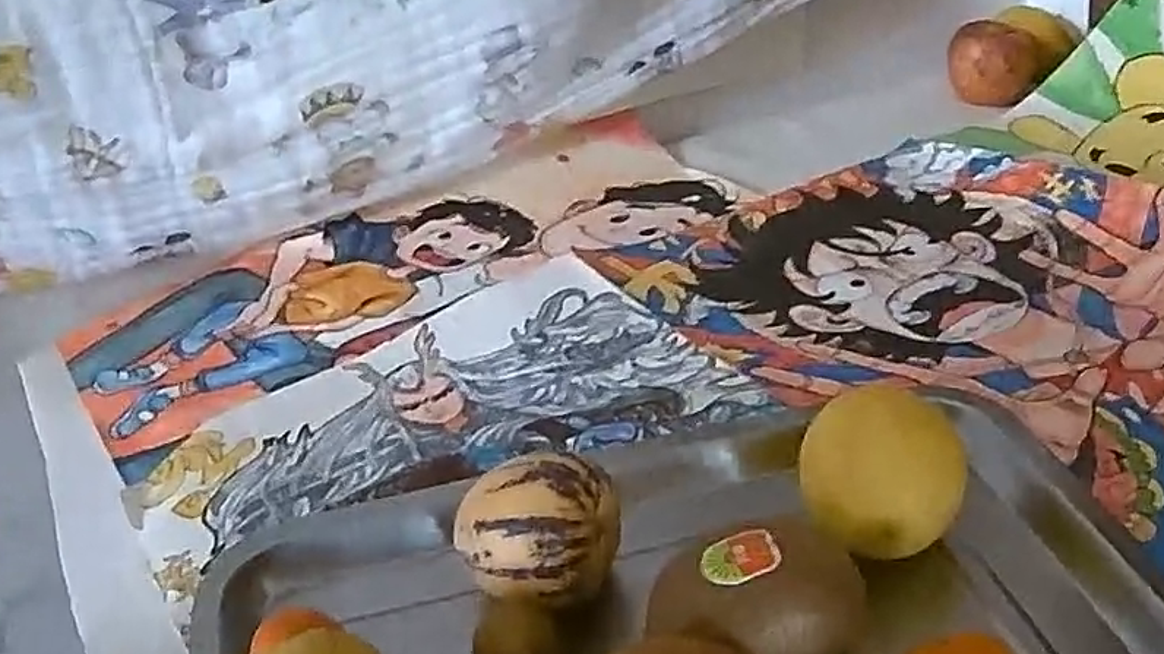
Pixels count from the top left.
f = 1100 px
**Suppose the robot is aiming for the yellow lemon but is positioned above the striped melon by mistake. To fix this, should it move left or right?
A) right
B) left**
A)

**Suppose the image is rotated 180 degrees. Which of the stickered brown fruit at x=758, y=606 or the yellow lemon would end up nearer the top edge?
A) the yellow lemon
B) the stickered brown fruit**
B)

**Would the yellow lemon survive a crop that discards the left half of the image?
A) yes
B) no**
A)

**Starting at the middle of the photo, does the path to the metal tray at x=1123, y=606 head towards or away from the right border?
A) away from
B) towards**
B)

**From the camera's view, which side of the stickered brown fruit at x=758, y=606 should you push, right or left, to slide it away from the striped melon?
A) right
B) left**
B)

**A curtain is lowered over the photo from its top edge. Which of the stickered brown fruit at x=758, y=606 or the yellow lemon gets covered first?
A) the stickered brown fruit
B) the yellow lemon**
B)

